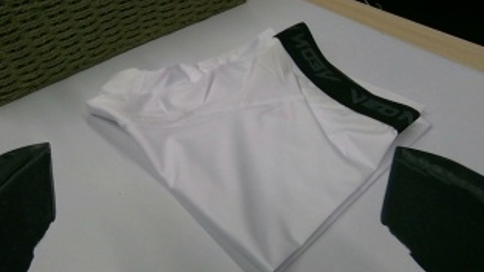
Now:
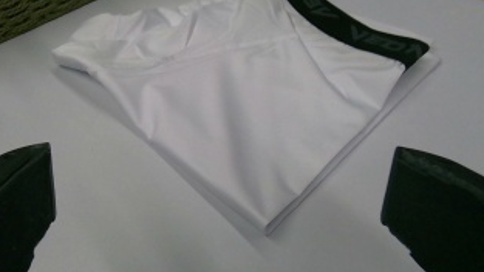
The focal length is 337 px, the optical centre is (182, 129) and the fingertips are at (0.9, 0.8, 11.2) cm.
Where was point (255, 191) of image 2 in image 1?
[263, 241]
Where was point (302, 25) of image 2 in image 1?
[308, 87]
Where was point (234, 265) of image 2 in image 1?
out of view
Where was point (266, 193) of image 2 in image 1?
[273, 243]
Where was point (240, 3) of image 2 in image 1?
[253, 64]
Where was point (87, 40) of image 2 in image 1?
[117, 93]
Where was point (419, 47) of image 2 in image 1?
[411, 113]
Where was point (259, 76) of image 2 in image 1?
[268, 134]
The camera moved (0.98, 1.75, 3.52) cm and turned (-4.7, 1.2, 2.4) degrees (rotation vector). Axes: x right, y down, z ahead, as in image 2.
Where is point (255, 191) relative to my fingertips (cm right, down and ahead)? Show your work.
Match in image 1: (263, 241)
Lens distortion: small, but the point shifts too little to triangulate reliably
Depth by eye ~ 19.6 cm
Right of the camera = (x - centre x) * depth / focal length = (255 - 182) * 19.6 / 337 = 4.2 cm
Down from the camera = (y - centre y) * depth / focal length = (191 - 129) * 19.6 / 337 = 3.6 cm
Offset = (right, down, depth) - fingertips = (4.2, 3.6, 19.6) - (0.9, 0.8, 11.2) = (3.3, 2.8, 8.4) cm
Between the fingers? no
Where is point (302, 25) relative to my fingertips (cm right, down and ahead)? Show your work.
Match in image 1: (308, 87)
Lens distortion: small
Without the rotation = (308, 87) rotated by (4.7, -1.2, -2.4) degrees = (299, 54)
Parallax in y = 54 - 25 = 29 px
Pixels from centre = 54 - 129 = -75 px
Depth = (focal length * move down - pixels from centre * move ahead) / parallax = (337 * 1.75 - (-75) * 3.52) / 29 = (589.75 - (-264)) / 29 = 853.75 / 29 = 29.4 cm
Right of the camera = (x - centre x) * depth / focal length = (302 - 182) * 29.4 / 337 = 10.5 cm
Down from the camera = (y - centre y) * depth / focal length = (25 - 129) * 29.4 / 337 = -9.1 cm
Offset = (right, down, depth) - fingertips = (10.5, -9.1, 29.4) - (0.9, 0.8, 11.2) = (9.6, -9.9, 18.2) cm
Between the fingers? no
